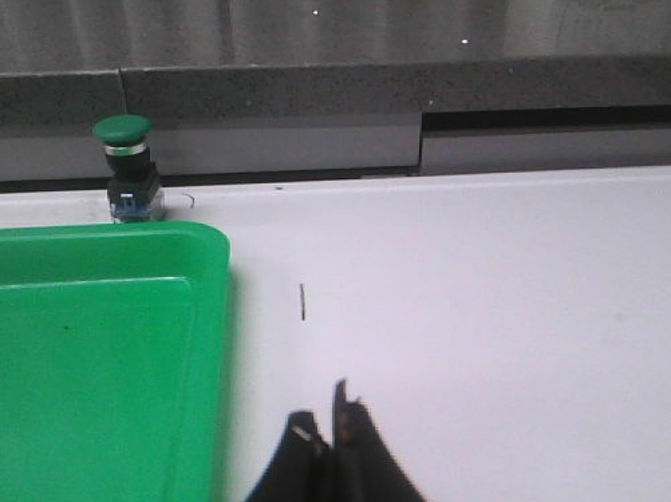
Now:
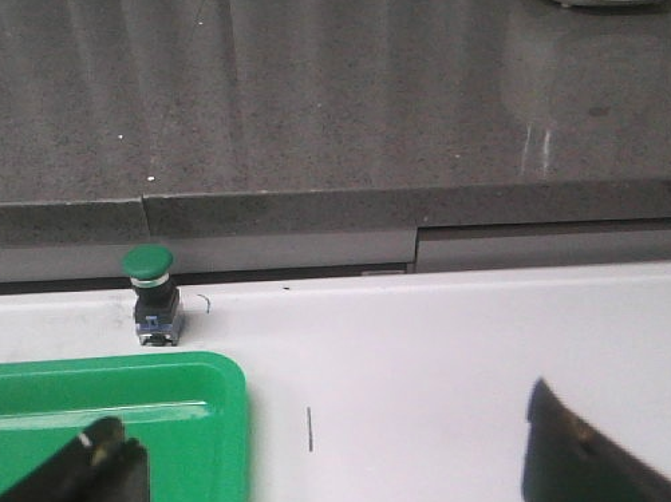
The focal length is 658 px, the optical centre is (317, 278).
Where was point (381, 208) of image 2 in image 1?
[381, 88]
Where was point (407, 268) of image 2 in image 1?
[411, 171]
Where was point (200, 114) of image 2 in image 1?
[188, 18]
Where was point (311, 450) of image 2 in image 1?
[303, 319]
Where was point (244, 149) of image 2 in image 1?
[234, 39]
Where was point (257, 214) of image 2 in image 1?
[247, 95]
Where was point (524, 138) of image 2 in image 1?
[535, 31]
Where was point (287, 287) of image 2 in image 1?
[280, 187]
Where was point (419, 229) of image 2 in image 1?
[424, 119]
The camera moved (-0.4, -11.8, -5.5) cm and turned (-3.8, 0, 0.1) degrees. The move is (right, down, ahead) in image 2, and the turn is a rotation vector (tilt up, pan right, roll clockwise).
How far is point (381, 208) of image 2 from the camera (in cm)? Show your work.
Match in image 1: (381, 88)
Lens distortion: small
Without the rotation = (381, 88) rotated by (3.8, 0, -0.1) degrees = (382, 40)
Shift in y = 40 - 208 = -168 px
Pixels from centre = 40 - 278 = -238 px
Depth = (focal length * move down - pixels from centre * move ahead) / shift = (658 * (-11.8) - (-238) * (-5.5)) / (-168) = (-7764.4 - 1309) / (-168) = -9073.4 / (-168) = 54.0 cm
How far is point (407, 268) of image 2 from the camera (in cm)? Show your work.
Match in image 1: (411, 171)
Lens distortion: small
Without the rotation = (411, 171) rotated by (3.8, 0, -0.1) degrees = (412, 125)
Shift in y = 125 - 268 = -143 px
Pixels from centre = 125 - 278 = -153 px
Depth = (focal length * move down - pixels from centre * move ahead) / shift = (658 * (-11.8) - (-153) * (-5.5)) / (-143) = (-7764.4 - 841.5) / (-143) = -8605.9 / (-143) = 60.2 cm
